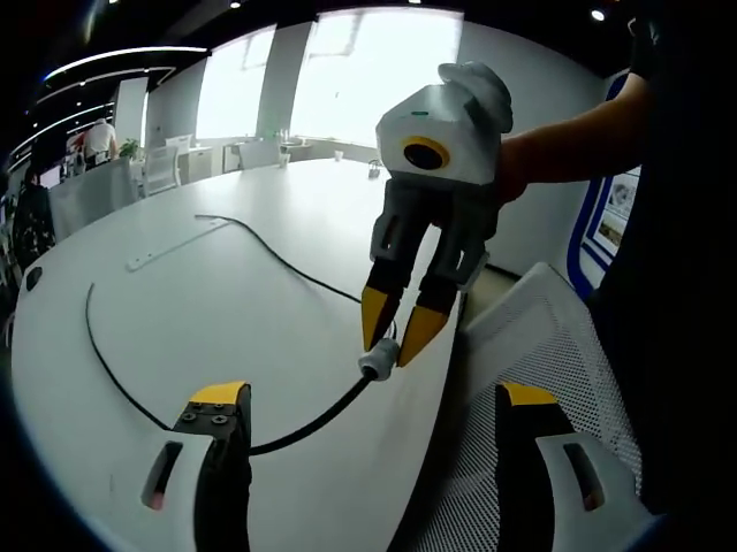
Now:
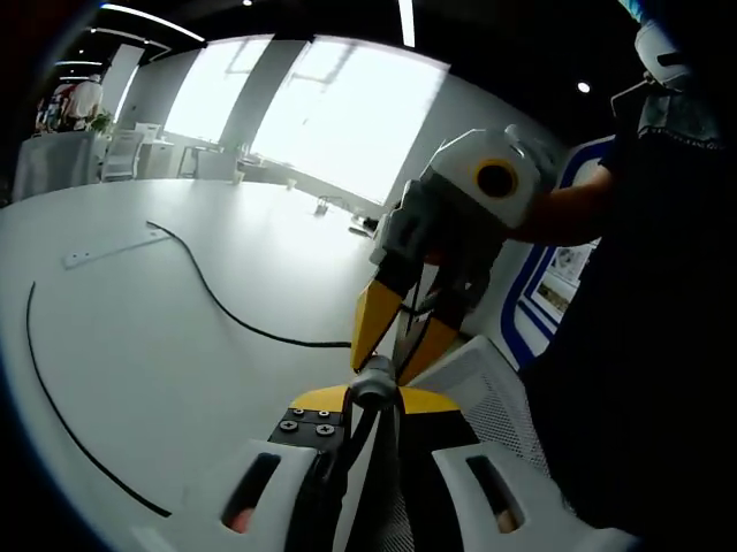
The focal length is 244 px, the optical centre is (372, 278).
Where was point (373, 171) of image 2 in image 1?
hidden
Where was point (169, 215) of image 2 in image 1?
[223, 205]
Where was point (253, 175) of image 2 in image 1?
[299, 154]
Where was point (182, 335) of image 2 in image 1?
[256, 299]
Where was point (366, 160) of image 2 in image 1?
hidden
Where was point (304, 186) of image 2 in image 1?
[352, 155]
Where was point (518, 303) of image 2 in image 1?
[582, 245]
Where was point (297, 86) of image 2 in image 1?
[318, 64]
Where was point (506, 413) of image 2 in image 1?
[572, 337]
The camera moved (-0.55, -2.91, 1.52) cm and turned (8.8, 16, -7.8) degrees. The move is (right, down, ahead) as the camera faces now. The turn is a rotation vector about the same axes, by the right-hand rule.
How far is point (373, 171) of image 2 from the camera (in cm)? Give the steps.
Match in image 1: hidden, so can't triangulate
Depth ~ 246.5 cm
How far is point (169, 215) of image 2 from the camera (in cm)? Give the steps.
Match in image 1: (223, 205)
Lens distortion: too large to triangulate
Depth ~ 51.5 cm
